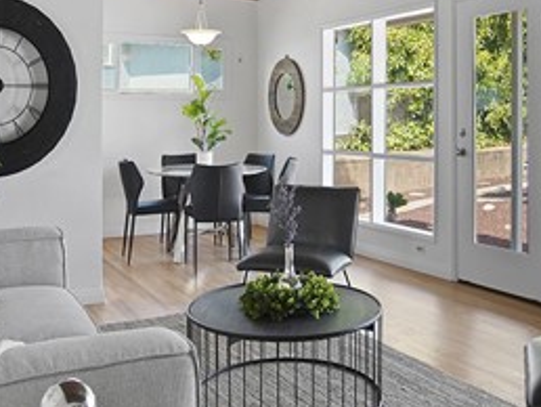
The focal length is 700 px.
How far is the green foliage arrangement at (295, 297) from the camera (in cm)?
278.7
